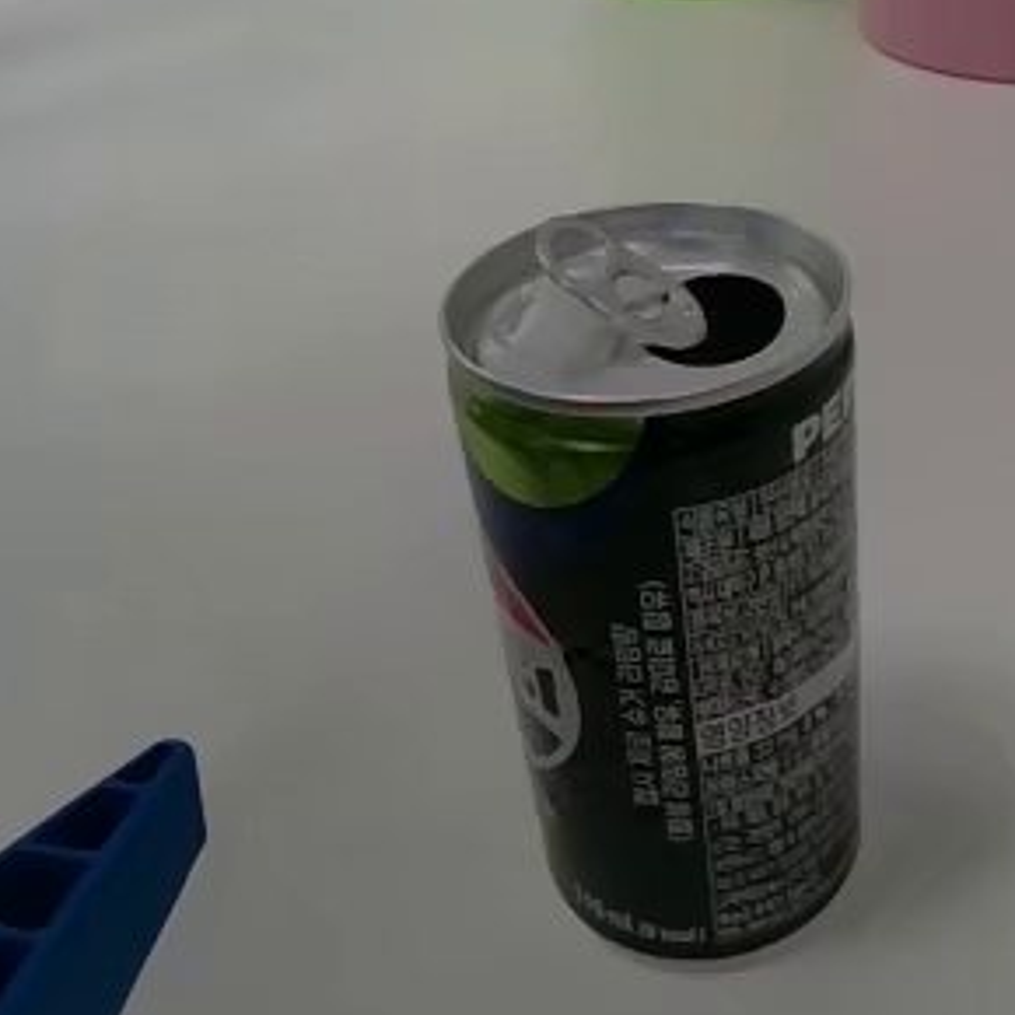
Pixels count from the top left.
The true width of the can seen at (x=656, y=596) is 0.049 m.
